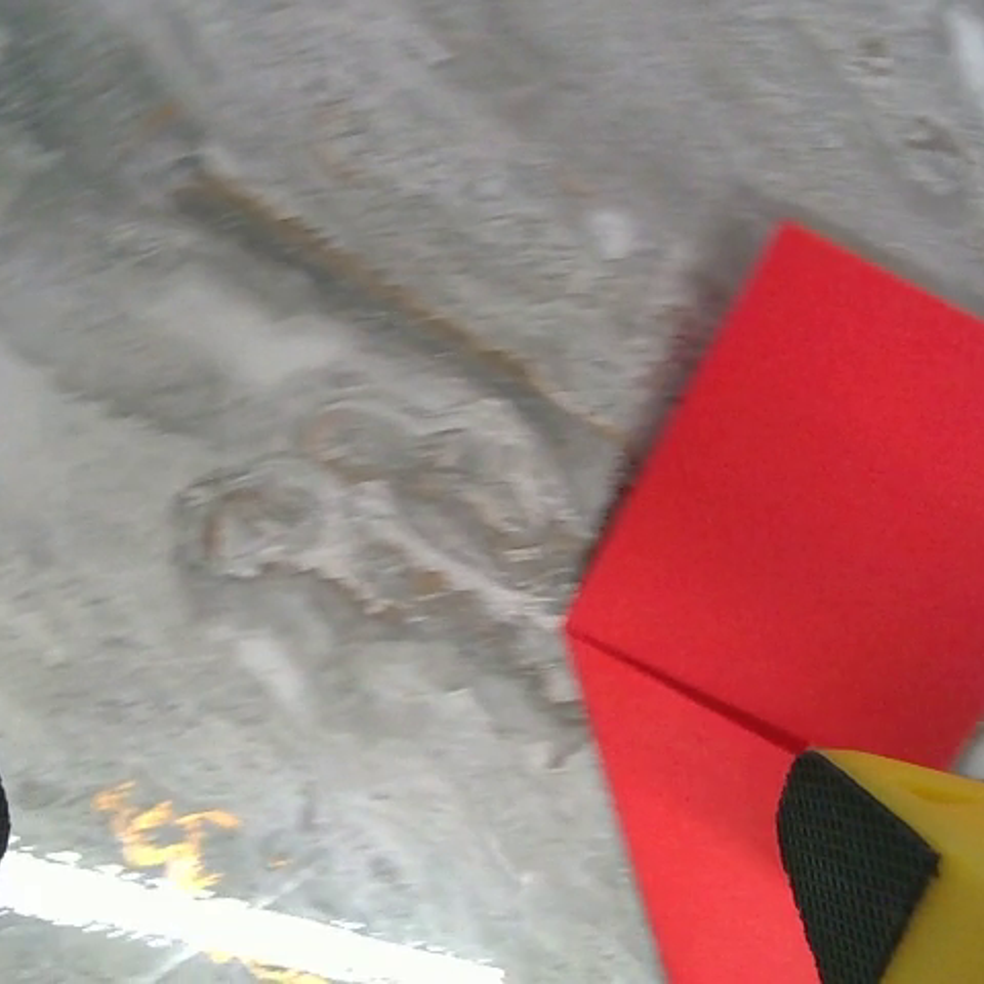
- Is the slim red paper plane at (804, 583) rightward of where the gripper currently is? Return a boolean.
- true
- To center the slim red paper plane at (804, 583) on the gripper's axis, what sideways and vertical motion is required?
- Move the gripper 9.1 cm to the right and 2.2 cm down.
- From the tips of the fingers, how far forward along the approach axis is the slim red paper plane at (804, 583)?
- Around 8.2 cm to go.
